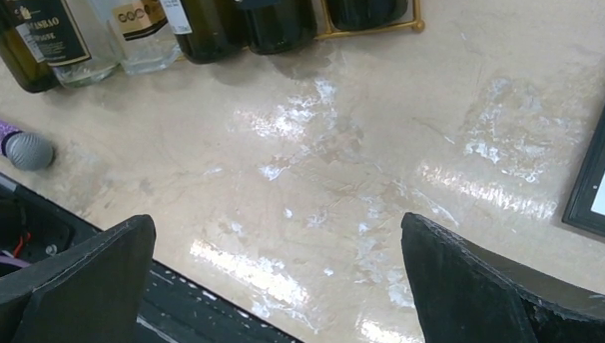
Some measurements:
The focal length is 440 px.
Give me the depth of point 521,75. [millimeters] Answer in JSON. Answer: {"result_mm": 389}
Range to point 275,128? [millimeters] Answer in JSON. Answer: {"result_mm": 461}
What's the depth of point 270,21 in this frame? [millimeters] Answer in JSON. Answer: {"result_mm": 402}
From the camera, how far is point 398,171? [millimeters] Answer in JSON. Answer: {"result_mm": 411}
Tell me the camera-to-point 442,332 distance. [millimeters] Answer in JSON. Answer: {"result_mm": 115}
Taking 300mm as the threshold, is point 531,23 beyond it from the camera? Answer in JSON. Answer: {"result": true}
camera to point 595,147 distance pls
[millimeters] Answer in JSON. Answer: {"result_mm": 347}
